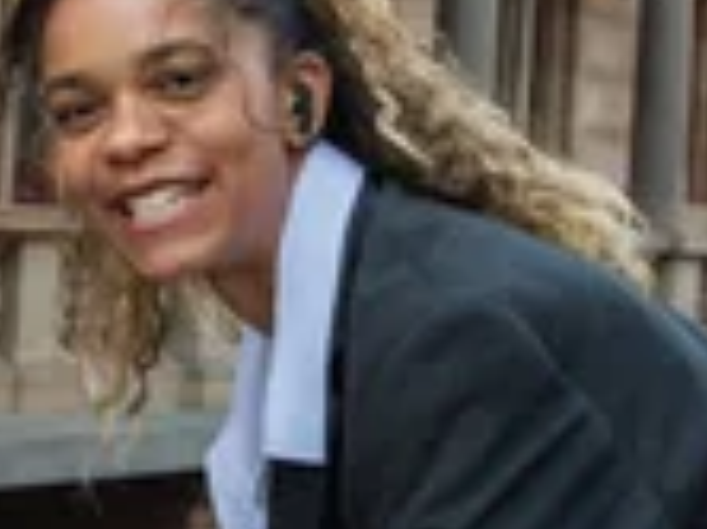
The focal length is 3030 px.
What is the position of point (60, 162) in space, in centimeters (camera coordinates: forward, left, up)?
(263, 25, 9)

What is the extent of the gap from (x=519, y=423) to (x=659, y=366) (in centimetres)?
13

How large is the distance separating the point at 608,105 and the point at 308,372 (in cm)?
1973

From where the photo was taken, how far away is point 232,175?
2564 mm

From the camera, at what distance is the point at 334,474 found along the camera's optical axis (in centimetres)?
241

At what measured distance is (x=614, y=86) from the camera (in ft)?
72.5

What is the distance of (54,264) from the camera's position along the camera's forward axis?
42.5ft

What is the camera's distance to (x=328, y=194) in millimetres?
2507

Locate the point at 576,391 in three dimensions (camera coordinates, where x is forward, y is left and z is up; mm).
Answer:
(2208, -161, -93)

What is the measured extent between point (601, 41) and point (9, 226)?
385 inches

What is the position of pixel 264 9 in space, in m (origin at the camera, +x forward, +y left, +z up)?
(2.58, 0.08, 0.22)

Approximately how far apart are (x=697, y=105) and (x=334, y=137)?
21924 mm

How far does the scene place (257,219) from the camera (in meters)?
2.59

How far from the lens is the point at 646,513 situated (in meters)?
2.20

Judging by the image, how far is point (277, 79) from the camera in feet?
8.46

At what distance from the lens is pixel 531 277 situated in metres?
2.27
